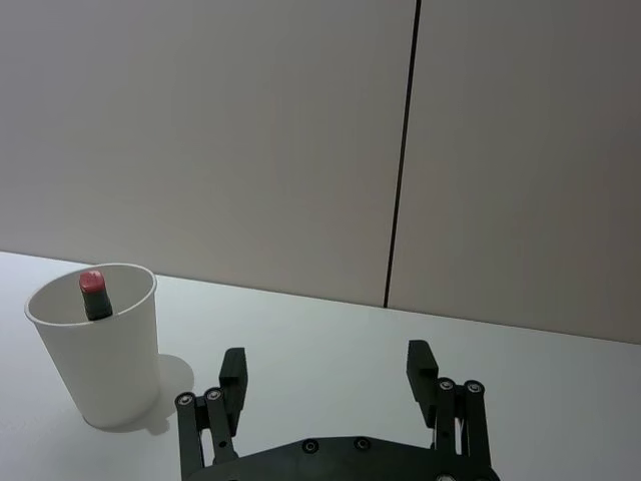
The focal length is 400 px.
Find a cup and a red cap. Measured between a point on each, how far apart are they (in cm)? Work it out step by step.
Cup: pixel (105, 358), depth ≈ 28.0 cm
Red cap: pixel (92, 281), depth ≈ 24.2 cm
Difference across the image ≈ 6.1 cm
Depth difference = 28.0 - 24.2 = 3.8 cm
Straight-line distance = √(difference across the image² + depth difference²) = √(6.1² + 3.8²) = 7.2 cm
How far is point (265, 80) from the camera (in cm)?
40.6
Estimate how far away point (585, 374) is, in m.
0.397
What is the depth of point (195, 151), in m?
0.456
